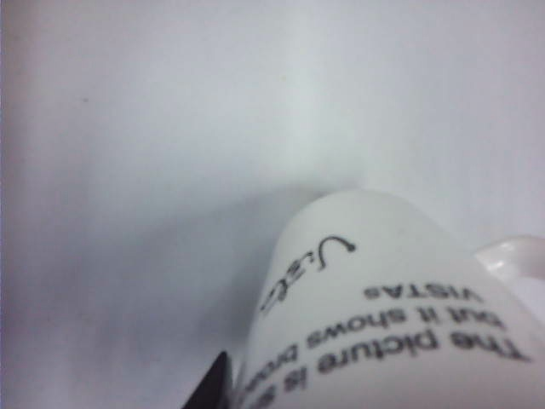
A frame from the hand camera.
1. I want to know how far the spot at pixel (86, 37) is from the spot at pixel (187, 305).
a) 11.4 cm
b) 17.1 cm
a)
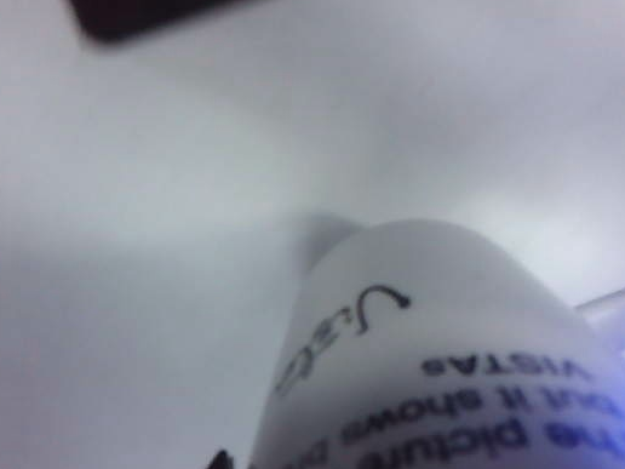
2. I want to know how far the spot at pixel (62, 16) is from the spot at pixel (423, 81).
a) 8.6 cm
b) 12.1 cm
b)
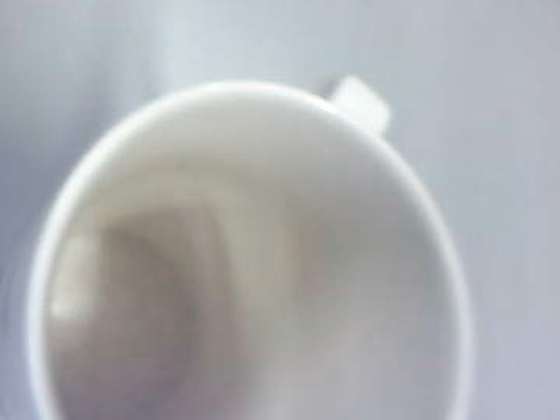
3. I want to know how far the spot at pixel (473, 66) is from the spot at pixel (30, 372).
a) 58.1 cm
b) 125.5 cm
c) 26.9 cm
c)
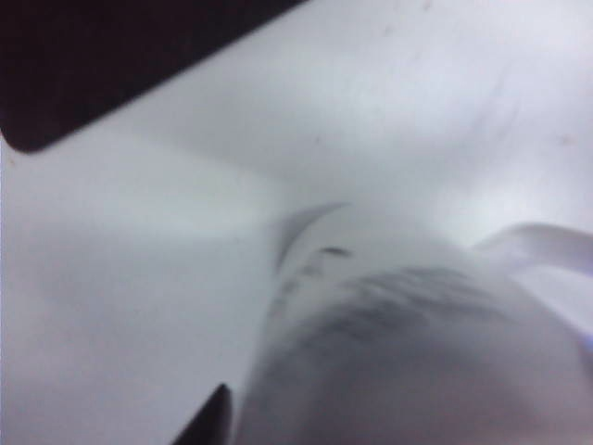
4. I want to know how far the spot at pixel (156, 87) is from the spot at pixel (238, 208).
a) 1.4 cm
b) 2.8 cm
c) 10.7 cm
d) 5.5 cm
d)
